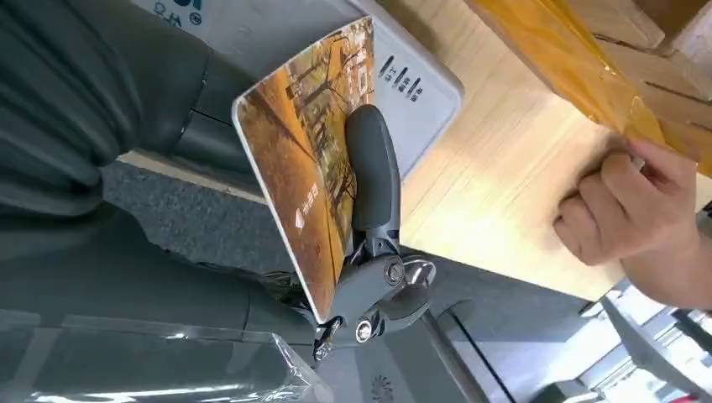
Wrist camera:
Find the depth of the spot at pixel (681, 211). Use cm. 25.0 centimeters.
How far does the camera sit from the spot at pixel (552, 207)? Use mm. 308 millimeters.
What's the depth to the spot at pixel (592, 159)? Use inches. 11.4 inches.
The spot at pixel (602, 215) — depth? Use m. 0.276 meters.
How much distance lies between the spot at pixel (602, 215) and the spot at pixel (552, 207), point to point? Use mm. 39 millimeters.
